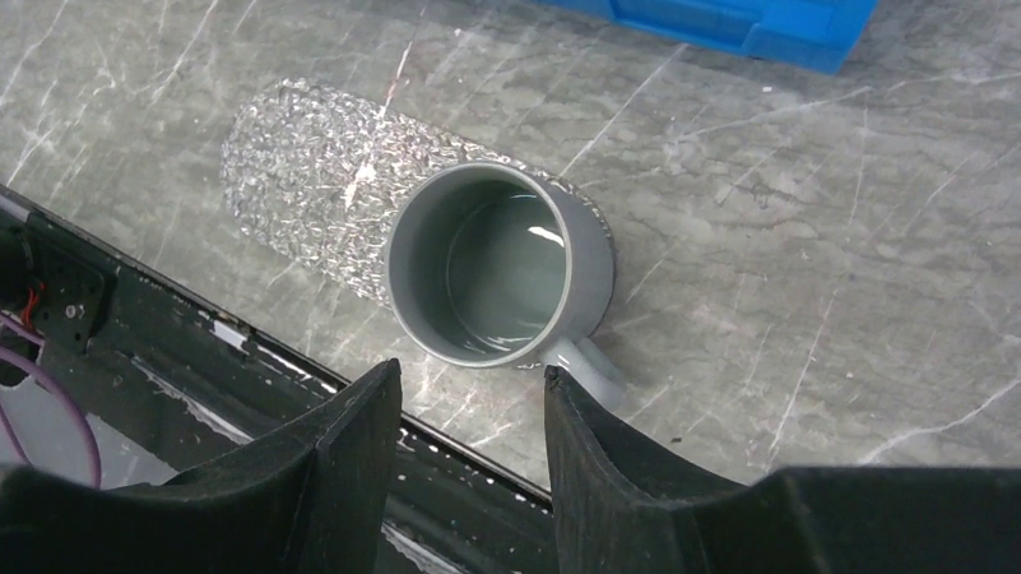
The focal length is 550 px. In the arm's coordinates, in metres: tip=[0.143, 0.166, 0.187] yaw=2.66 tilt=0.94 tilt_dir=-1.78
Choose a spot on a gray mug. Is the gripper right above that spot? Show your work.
Gray mug: at (501, 255)
Going straight down, the gripper lands at: (570, 346)
Offset right in the image ~ -0.049 m
Offset up in the image ~ 0.049 m
Image right, in the arm's axes = (cos(yaw), sin(yaw)) = (cos(2.66), sin(2.66)) = (-0.886, 0.463)
Image up, in the arm's axes = (-sin(yaw), cos(yaw)) = (-0.463, -0.886)
Move = offset right * image right + offset up * image up = -0.049 * (-0.886, 0.463) + 0.049 * (-0.463, -0.886) = (0.021, -0.066) m
Goal = tip + move = (0.143, 0.166) + (0.021, -0.066) = (0.164, 0.100) m
Distance to move = sqrt(0.021**2 + (-0.066)**2) = 0.069 m
Lined up (within 0.02 m)? 0.069 >= 0.02, so no
